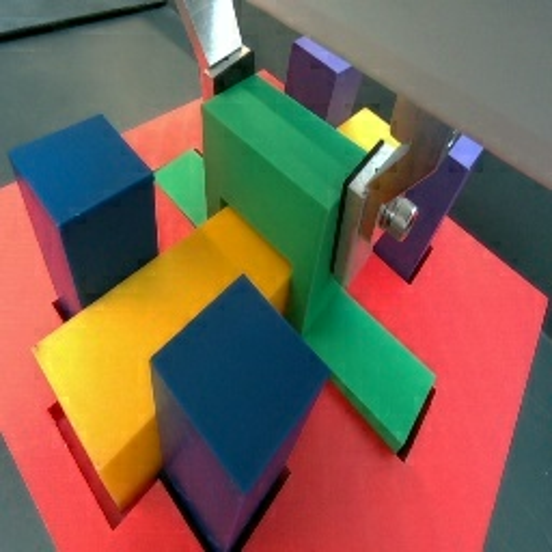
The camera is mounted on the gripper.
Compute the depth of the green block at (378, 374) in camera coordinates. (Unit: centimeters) ~13.7 centimeters.
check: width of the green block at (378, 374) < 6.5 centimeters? Yes.
